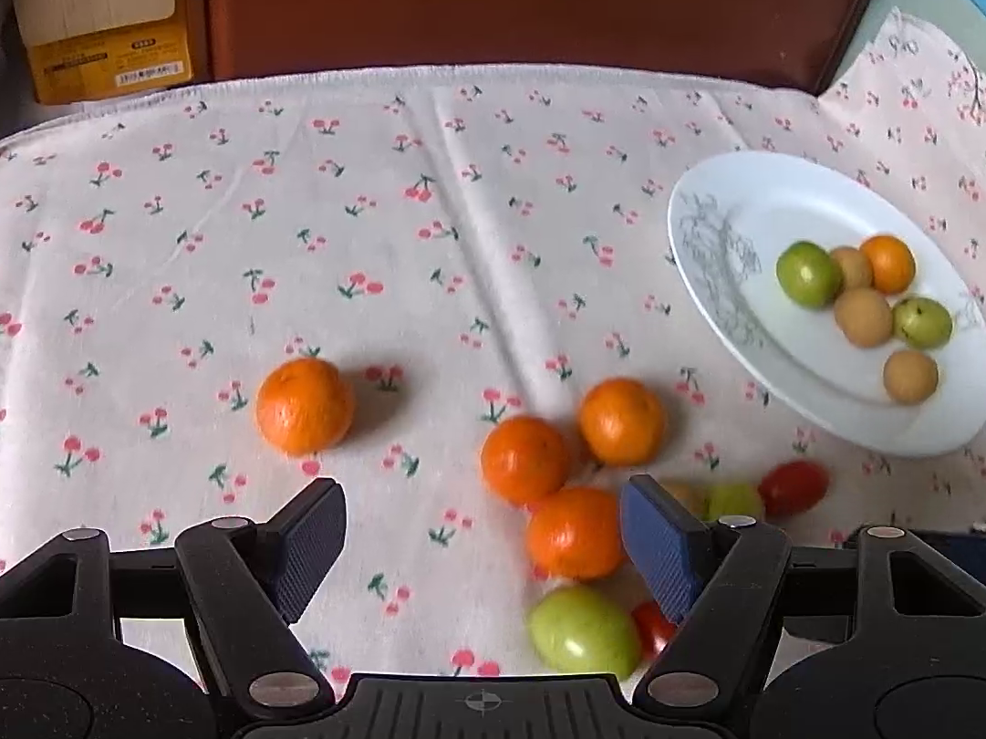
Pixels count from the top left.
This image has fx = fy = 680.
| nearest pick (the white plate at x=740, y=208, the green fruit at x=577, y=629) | green fruit |
